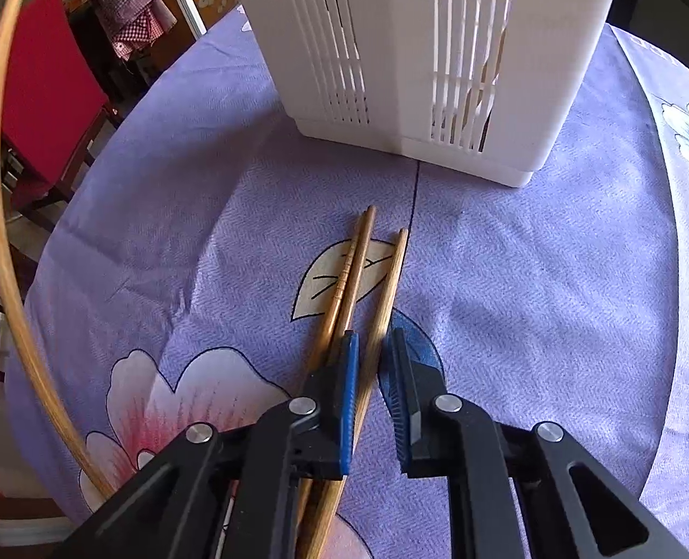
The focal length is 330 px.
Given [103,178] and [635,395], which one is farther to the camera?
[103,178]

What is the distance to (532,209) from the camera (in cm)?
13.8

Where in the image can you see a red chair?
(47,86)

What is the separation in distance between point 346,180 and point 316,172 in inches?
0.69

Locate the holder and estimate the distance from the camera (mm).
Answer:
(425, 41), 89 mm

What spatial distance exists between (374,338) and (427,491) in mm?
67

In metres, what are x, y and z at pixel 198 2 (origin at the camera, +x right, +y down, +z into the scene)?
(-0.554, -0.973, 0.785)

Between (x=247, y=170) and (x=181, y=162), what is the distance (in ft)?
0.19

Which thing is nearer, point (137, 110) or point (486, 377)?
point (486, 377)

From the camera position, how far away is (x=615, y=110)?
152 mm

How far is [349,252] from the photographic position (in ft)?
0.48

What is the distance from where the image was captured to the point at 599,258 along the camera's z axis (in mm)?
124

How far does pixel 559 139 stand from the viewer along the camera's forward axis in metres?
0.15

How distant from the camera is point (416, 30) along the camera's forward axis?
0.09m

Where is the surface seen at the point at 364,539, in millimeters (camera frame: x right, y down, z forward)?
(6, 106, 103)

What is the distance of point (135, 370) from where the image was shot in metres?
0.15

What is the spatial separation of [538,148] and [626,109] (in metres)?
0.15

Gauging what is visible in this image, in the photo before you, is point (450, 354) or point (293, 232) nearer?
point (450, 354)

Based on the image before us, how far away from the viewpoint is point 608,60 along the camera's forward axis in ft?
0.56
